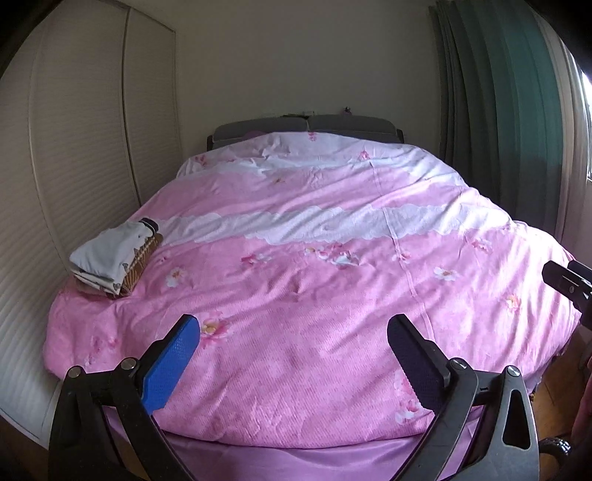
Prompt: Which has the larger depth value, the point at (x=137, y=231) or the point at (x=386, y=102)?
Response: The point at (x=386, y=102) sits farther back.

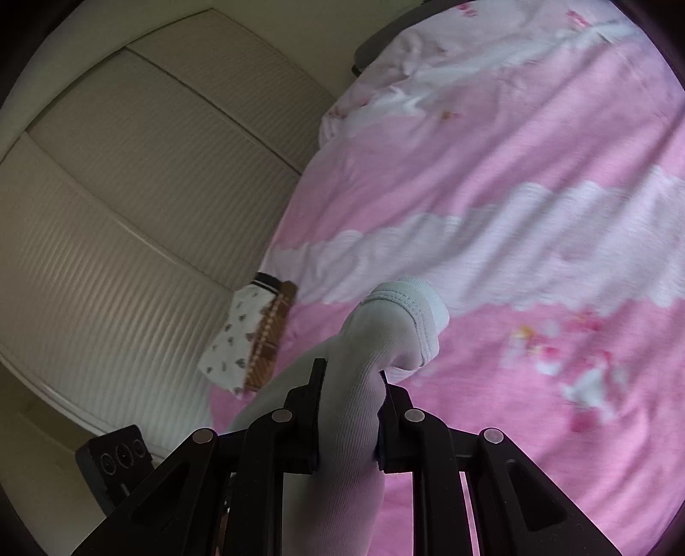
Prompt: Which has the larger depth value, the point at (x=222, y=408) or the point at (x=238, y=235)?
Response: The point at (x=238, y=235) sits farther back.

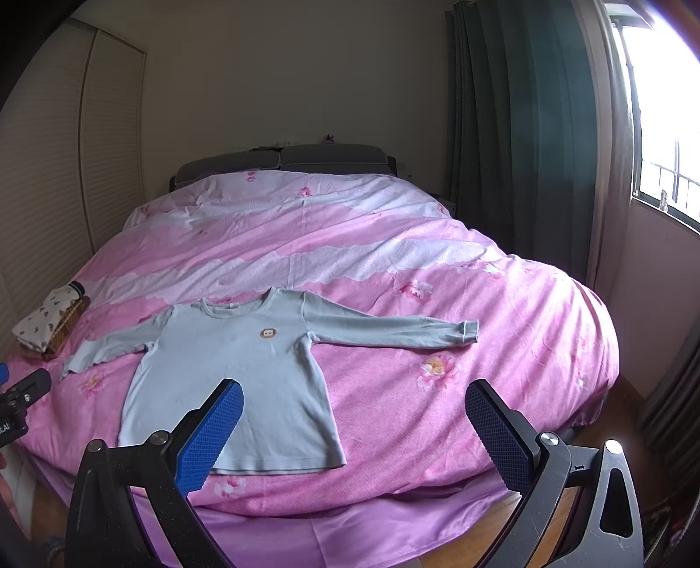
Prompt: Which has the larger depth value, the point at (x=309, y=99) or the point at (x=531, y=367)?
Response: The point at (x=309, y=99) sits farther back.

